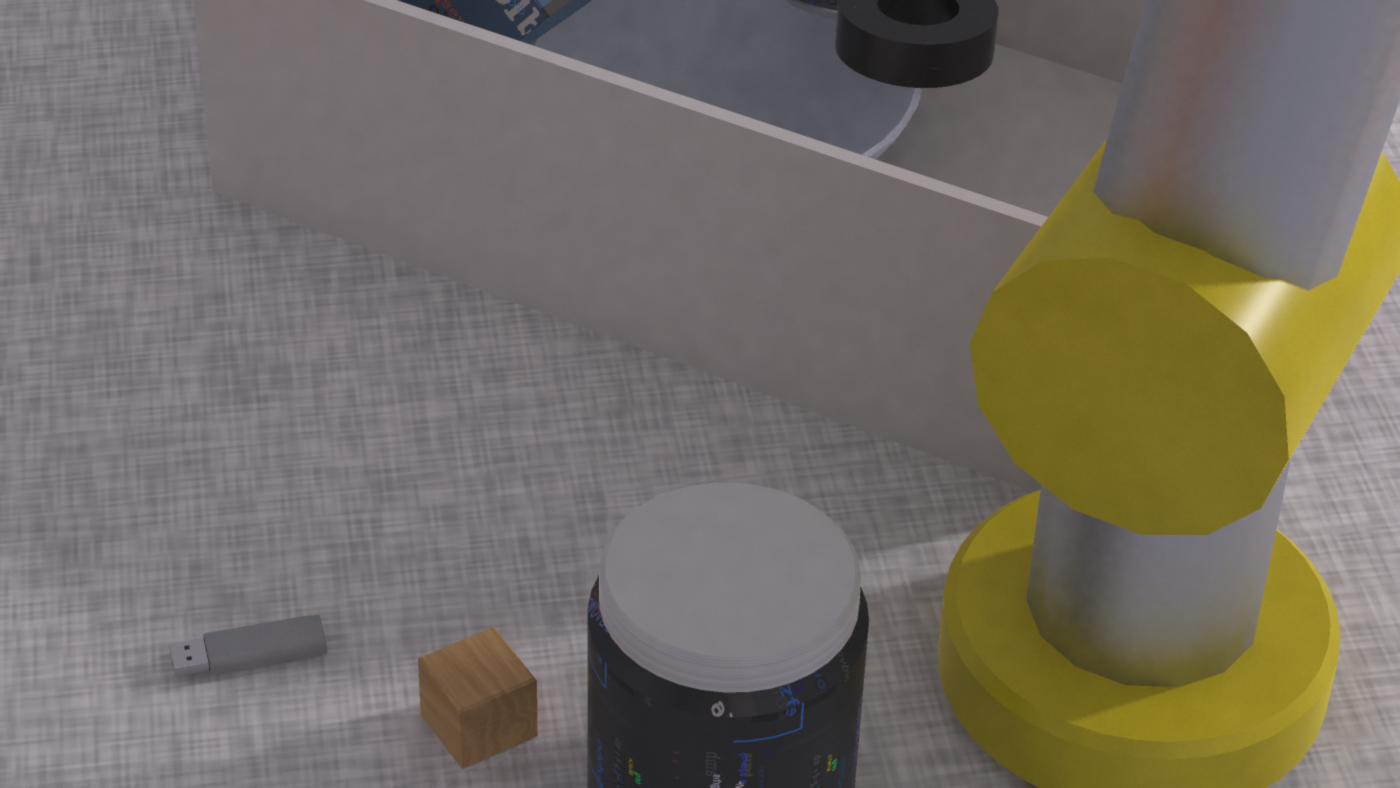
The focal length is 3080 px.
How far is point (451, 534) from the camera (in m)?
1.106
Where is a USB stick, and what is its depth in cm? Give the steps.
Position in the image: (250, 646)
Endpoints: (172, 660), (324, 634)
Size in pixels = sqrt((324 - 172)**2 + (660 - 634)**2) = 154 px
True size ~ 5.2 cm
Distance from the camera = focal length * true size / size in pixels = 3080 * 5.2 / 154 = 104.0 cm
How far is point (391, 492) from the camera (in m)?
1.122
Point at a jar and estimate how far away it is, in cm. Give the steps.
Position in the image: (726, 645)
Endpoints: (588, 635), (867, 635)
Size in pixels = 867 - 588 = 279 px
True size ~ 8.5 cm
Distance from the camera = focal length * true size / size in pixels = 3080 * 8.5 / 279 = 93.8 cm
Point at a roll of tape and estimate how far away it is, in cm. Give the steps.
Position in the image: (917, 40)
Endpoints: (835, 44), (994, 44)
Size in pixels = 994 - 835 = 159 px
True size ~ 6.1 cm
Distance from the camera = focal length * true size / size in pixels = 3080 * 6.1 / 159 = 118.2 cm
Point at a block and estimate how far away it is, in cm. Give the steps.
Position in the image: (478, 697)
Endpoints: (455, 643), (502, 751)
Size in pixels = sqrt((502 - 455)**2 + (751 - 643)**2) = 118 px
True size ~ 3.9 cm
Distance from the camera = focal length * true size / size in pixels = 3080 * 3.9 / 118 = 101.8 cm
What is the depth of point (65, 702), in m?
1.040
